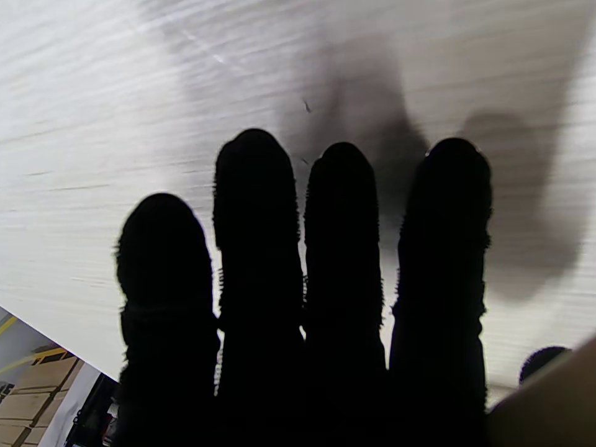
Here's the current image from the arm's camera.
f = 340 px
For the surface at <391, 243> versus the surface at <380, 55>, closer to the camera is the surface at <380, 55>.
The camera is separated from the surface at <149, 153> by 110 mm.
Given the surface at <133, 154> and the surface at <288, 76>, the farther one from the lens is the surface at <133, 154>.
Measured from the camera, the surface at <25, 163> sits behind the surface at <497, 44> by 51 mm.
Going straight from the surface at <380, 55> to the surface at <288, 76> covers 22 mm.
